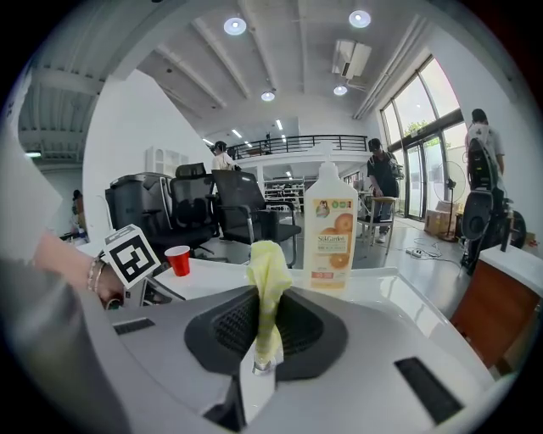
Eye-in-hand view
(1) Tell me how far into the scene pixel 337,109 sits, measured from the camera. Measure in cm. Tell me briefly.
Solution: The z-distance from the camera to pixel 337,109 is 433.7 centimeters.
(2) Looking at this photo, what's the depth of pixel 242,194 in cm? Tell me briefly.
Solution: Measured from the camera, pixel 242,194 is 110.8 centimeters away.
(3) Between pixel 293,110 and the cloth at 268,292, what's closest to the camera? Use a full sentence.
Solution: From the camera's viewpoint, the closer of pixel 293,110 and the cloth at 268,292 is the cloth at 268,292.
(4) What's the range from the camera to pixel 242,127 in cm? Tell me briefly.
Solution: Pixel 242,127 appears at a camera distance of 535.3 centimeters.
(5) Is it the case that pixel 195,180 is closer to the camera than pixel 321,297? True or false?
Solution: false
